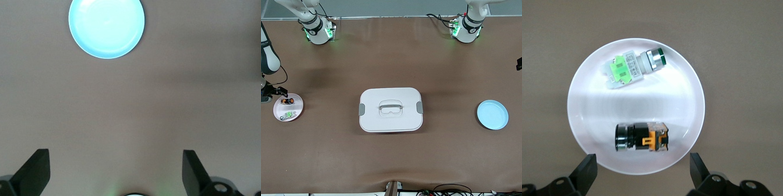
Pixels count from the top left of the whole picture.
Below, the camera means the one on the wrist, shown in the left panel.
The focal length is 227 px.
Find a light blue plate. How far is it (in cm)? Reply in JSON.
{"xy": [107, 20], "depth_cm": 55.6}
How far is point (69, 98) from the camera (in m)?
0.630
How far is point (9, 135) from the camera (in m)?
0.679
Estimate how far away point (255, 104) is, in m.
0.600
